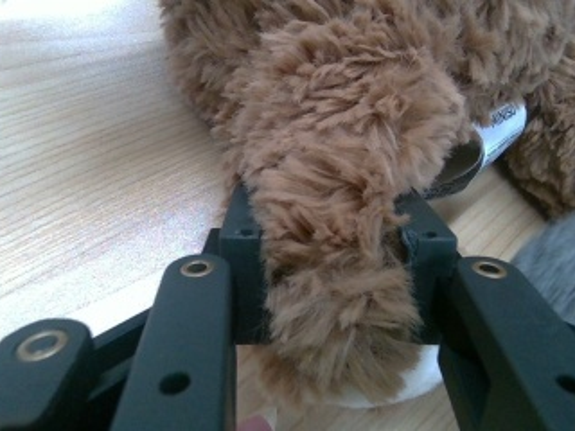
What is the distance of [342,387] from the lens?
7.9cm

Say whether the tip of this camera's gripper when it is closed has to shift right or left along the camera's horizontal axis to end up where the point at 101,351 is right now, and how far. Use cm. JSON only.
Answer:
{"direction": "left", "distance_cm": 3.8}

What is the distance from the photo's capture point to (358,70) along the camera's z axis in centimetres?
8.8

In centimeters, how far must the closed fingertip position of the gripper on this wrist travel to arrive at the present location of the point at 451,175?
5.2

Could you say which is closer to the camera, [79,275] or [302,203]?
[302,203]

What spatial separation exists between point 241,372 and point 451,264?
0.222ft

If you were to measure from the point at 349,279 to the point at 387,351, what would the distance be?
1.7 centimetres

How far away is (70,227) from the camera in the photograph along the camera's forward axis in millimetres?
128

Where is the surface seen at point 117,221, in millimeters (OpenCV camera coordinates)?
(-57, 2, 132)

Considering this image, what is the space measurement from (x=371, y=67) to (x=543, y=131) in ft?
0.356

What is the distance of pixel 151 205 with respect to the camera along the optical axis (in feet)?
0.448

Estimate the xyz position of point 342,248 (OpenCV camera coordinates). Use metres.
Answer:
(0.011, 0.007, 0.079)

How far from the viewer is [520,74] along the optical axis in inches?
5.36

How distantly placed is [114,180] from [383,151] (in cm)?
9.8

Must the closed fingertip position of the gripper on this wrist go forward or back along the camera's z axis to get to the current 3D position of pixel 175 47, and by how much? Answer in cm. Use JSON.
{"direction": "forward", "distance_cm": 2.9}

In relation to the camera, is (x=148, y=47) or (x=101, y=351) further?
(x=148, y=47)

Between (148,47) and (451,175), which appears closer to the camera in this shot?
(451,175)

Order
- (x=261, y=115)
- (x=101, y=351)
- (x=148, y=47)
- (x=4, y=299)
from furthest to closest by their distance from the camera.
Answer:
(x=148, y=47)
(x=4, y=299)
(x=261, y=115)
(x=101, y=351)

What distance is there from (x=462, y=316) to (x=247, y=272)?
4.2cm

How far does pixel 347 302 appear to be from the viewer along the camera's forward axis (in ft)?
0.249

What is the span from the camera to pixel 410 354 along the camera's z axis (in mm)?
80

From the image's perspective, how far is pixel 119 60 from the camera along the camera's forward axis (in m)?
0.163

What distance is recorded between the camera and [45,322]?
0.205 feet

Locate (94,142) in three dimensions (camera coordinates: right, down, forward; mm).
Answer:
(-70, -27, 143)

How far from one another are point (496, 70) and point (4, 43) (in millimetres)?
182

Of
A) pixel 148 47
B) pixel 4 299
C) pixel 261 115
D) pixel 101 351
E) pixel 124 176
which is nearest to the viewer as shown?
pixel 101 351

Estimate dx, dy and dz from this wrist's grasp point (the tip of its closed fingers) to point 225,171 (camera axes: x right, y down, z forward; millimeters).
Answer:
(-26, -9, 12)
